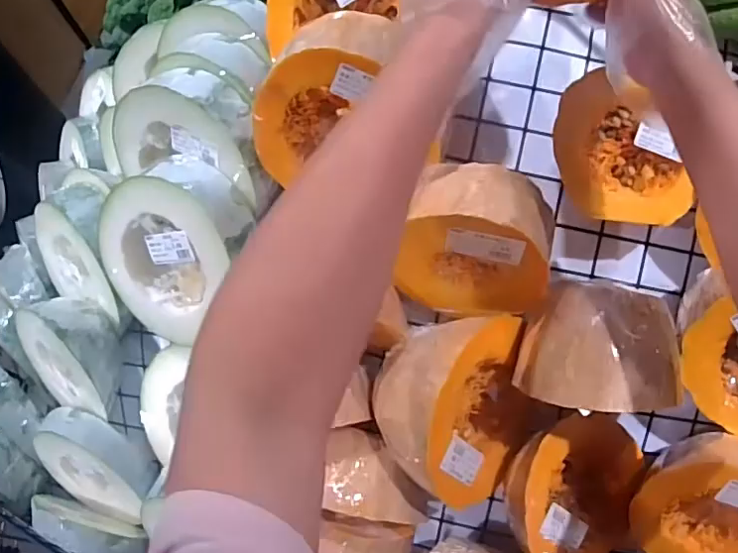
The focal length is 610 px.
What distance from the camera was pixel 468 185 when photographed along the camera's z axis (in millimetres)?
464

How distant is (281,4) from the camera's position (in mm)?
533

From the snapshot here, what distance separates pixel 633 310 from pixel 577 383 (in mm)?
73

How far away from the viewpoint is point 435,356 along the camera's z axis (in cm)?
46.9

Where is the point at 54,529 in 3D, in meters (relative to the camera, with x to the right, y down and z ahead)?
(-0.385, 0.300, 0.605)

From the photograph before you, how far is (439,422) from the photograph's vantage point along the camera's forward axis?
17.73 inches

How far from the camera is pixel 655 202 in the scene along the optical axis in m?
0.481

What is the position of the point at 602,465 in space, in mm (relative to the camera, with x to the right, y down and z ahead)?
(211, 185, 528)

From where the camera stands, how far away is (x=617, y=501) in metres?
0.534

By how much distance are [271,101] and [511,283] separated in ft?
0.815

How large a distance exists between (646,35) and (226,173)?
1.266 feet

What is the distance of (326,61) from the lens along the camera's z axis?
0.452m

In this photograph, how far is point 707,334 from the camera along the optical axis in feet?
1.484

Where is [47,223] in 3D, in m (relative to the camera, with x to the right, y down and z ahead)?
(-0.400, -0.050, 0.672)

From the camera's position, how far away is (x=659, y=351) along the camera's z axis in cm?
43.0
